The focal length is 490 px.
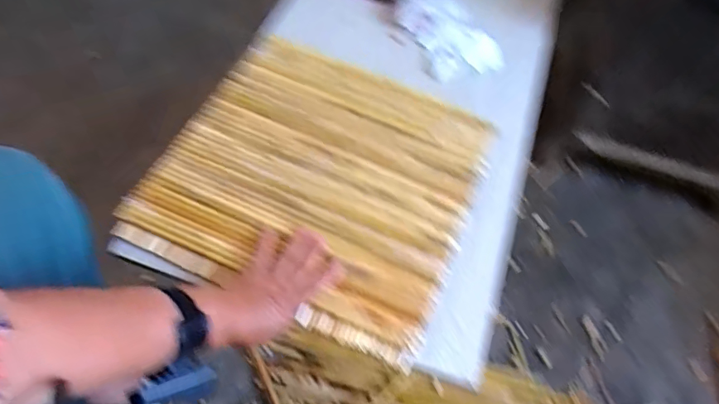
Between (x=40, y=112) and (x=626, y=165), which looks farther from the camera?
(x=40, y=112)

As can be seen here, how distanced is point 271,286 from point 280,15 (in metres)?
0.53

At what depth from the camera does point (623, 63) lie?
36.61 inches

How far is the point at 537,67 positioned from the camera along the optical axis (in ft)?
2.71

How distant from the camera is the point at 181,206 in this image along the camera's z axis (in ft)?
2.02

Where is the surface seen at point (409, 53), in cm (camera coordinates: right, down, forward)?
(8.3, -24.6, 81.5)

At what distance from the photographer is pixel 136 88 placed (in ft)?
4.41

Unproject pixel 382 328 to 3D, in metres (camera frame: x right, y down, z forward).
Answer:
(0.026, 0.142, 0.554)

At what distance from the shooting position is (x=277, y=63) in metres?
0.74

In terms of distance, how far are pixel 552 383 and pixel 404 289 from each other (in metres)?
0.46

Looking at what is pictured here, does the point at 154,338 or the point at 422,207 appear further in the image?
the point at 422,207

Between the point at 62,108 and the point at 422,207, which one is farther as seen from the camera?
the point at 62,108

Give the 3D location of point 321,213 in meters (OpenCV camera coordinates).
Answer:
(-0.049, 0.014, 0.636)

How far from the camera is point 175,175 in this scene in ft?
2.07

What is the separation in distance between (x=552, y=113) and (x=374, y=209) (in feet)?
1.97

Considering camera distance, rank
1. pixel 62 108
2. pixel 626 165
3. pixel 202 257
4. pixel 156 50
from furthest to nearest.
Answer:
pixel 62 108, pixel 156 50, pixel 626 165, pixel 202 257

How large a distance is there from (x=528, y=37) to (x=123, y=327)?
772mm

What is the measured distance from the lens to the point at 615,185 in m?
1.08

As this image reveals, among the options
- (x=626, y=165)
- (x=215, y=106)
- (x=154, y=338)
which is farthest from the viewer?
(x=626, y=165)

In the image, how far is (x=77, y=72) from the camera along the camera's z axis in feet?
4.01

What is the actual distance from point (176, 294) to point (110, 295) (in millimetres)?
70

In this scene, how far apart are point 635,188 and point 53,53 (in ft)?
4.45

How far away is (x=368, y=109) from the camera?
69.6cm
